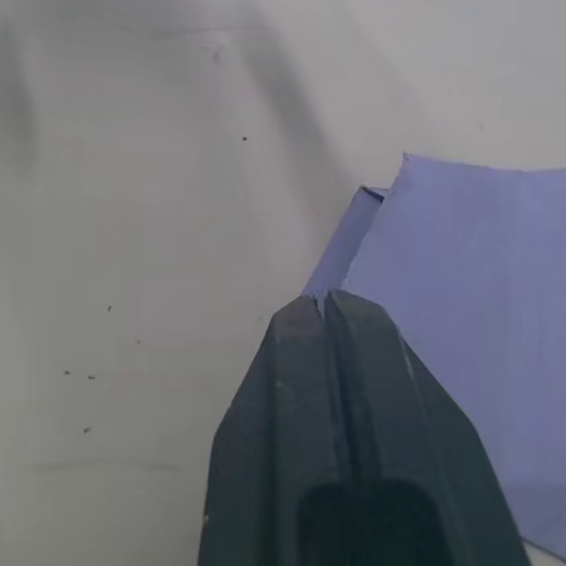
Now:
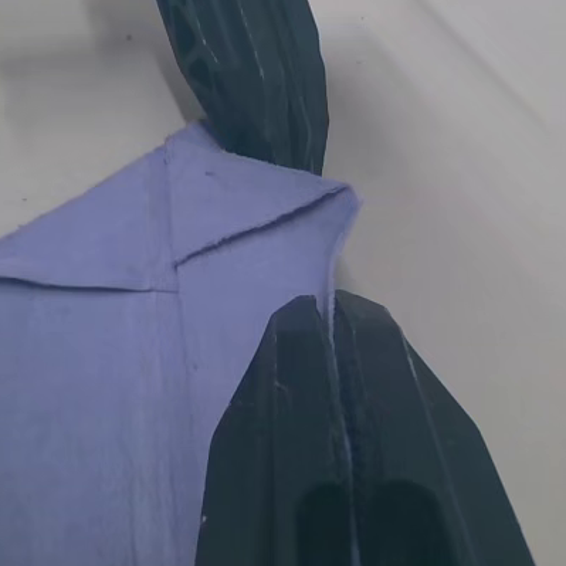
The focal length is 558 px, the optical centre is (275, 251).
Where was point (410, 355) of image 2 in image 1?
on the gripper
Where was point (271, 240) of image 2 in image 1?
hidden
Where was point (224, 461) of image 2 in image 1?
on the gripper
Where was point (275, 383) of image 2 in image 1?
on the gripper
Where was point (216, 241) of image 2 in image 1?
hidden
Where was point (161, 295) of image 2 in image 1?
hidden
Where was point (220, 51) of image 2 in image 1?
moved
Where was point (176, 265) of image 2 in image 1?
hidden
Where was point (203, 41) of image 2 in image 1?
moved
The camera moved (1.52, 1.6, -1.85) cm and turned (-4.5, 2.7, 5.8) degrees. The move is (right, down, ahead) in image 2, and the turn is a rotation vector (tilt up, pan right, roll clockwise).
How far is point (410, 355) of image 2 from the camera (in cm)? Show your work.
In image 1: it moves with the camera, so can't triangulate
Depth: about 7.4 cm
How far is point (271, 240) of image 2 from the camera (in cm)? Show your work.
In image 1: hidden, so can't triangulate
Depth: about 12.5 cm
